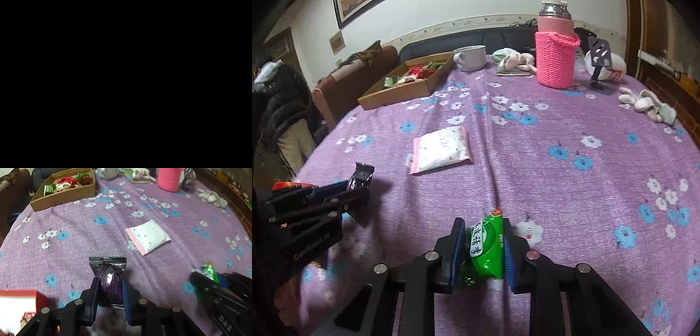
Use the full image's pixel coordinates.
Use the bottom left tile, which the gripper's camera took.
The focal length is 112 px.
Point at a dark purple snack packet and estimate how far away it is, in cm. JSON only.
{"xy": [108, 267], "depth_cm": 12.7}
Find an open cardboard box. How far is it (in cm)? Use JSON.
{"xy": [65, 196], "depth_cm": 25.7}
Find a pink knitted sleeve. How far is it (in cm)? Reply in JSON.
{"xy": [169, 176], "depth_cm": 25.1}
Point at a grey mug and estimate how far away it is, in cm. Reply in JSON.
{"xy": [107, 170], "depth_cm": 32.3}
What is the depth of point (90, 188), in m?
0.258
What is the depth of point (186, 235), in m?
0.182
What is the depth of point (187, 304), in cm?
11.4
